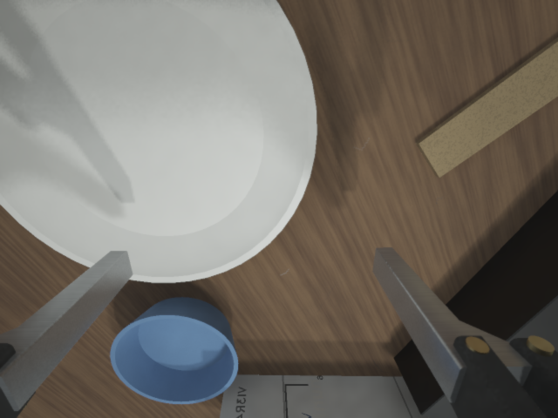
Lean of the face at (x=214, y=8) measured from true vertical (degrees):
68
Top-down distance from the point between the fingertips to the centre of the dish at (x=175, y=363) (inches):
3
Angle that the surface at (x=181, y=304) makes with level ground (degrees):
72
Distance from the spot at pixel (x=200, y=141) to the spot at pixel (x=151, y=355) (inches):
6
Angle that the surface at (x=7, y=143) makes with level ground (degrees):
23
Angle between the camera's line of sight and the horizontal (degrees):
68
